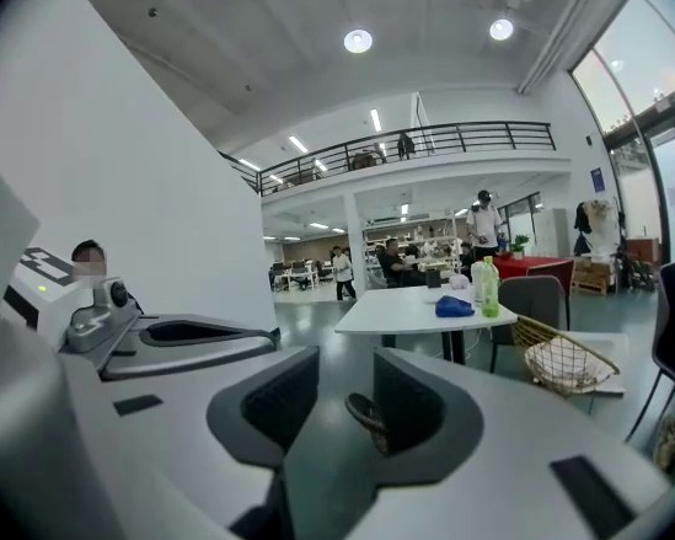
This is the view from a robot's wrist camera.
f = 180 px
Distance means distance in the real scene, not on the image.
straight-line distance point column 289, row 188 to point column 191, row 197 - 288 centimetres.
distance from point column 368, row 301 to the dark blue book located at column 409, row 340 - No dark blue book in this image.
